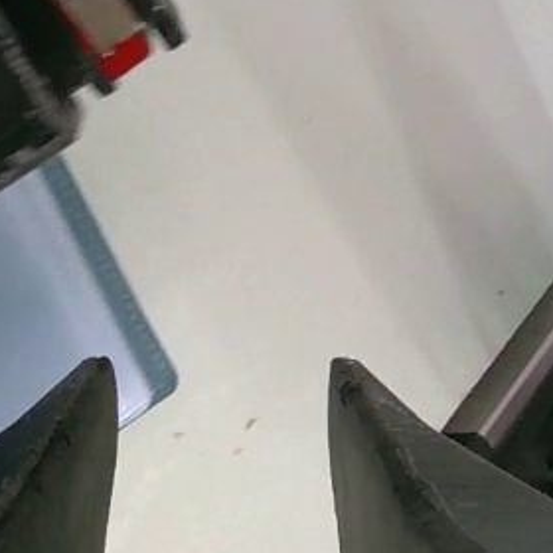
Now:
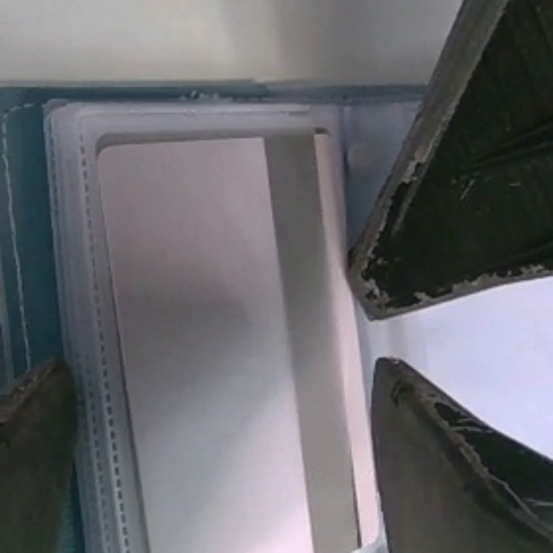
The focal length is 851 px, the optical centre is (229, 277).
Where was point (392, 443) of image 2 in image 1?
on the gripper
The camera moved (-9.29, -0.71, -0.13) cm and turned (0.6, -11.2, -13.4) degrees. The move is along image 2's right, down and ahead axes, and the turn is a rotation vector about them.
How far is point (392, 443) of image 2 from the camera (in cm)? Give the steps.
Same point in image 1: it moves with the camera, so can't triangulate
Depth by eye ≈ 12.9 cm
